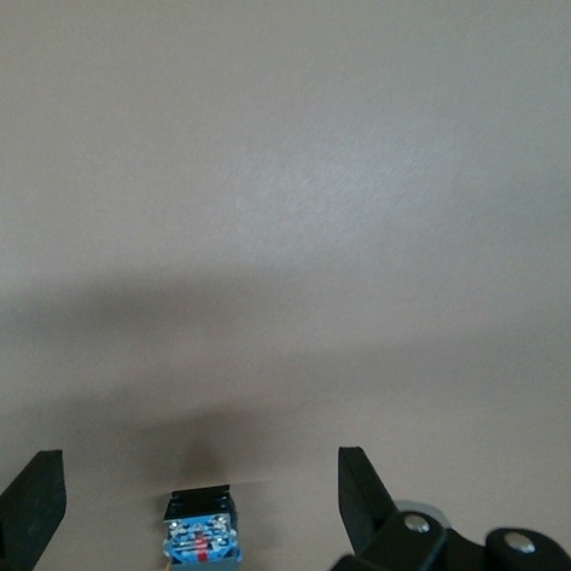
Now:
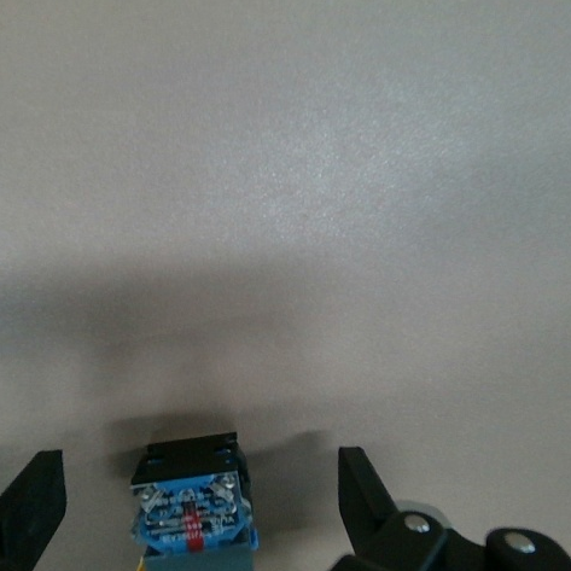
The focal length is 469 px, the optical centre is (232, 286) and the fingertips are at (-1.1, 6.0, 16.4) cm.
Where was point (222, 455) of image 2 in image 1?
[220, 501]
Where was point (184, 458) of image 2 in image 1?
[196, 502]
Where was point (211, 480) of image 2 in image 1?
[212, 518]
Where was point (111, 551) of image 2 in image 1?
[151, 560]
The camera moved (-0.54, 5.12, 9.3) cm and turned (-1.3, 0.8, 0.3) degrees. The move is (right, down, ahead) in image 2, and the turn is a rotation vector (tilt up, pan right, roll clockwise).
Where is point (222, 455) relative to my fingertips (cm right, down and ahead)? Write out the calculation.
In image 1: (220, 501)
Lens distortion: small
Without the rotation = (220, 501) rotated by (1.3, -0.8, -0.3) degrees = (215, 488)
Disparity in y = 488 - 455 = 33 px
Pixels from centre = 488 - 286 = 202 px
Depth = (focal length * move down - pixels from centre * move ahead) / disparity = (469 * 5.12 - 202 * 9.3) / 33 = (2401.28 - 1878.6) / 33 = 522.68 / 33 = 15.8 cm
Right of the camera = (x - centre x) * depth / focal length = (222 - 232) * 15.8 / 469 = -0.3 cm
Down from the camera = (y - centre y) * depth / focal length = (455 - 286) * 15.8 / 469 = 5.7 cm
Offset = (right, down, depth) - fingertips = (-0.3, 5.7, 15.8) - (-1.1, 6.0, 16.4) = (0.8, -0.3, -0.6) cm
Between the fingers? yes
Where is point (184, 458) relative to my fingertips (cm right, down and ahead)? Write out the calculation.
In image 1: (196, 502)
Lens distortion: small
Without the rotation = (196, 502) rotated by (1.3, -0.8, -0.3) degrees = (191, 490)
Disparity in y = 490 - 458 = 32 px
Pixels from centre = 490 - 286 = 204 px
Depth = (focal length * move down - pixels from centre * move ahead) / disparity = (469 * 5.12 - 204 * 9.3) / 32 = (2401.28 - 1897.2) / 32 = 504.08 / 32 = 15.8 cm
Right of the camera = (x - centre x) * depth / focal length = (184 - 232) * 15.8 / 469 = -1.6 cm
Down from the camera = (y - centre y) * depth / focal length = (458 - 286) * 15.8 / 469 = 5.8 cm
Offset = (right, down, depth) - fingertips = (-1.6, 5.8, 15.8) - (-1.1, 6.0, 16.4) = (-0.5, -0.2, -0.6) cm
Between the fingers? yes
